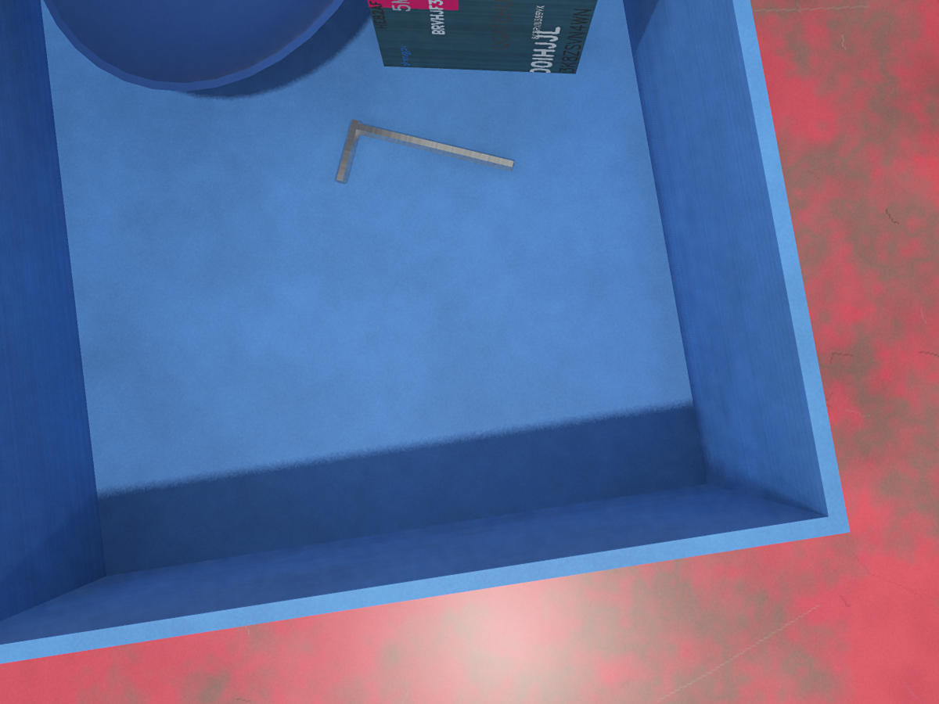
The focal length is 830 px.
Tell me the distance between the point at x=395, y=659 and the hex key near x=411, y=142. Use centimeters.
21.5cm
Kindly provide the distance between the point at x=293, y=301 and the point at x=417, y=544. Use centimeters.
11.9cm
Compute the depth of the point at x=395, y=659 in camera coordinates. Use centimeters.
33.9cm
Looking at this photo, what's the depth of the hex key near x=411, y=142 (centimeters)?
34.9cm
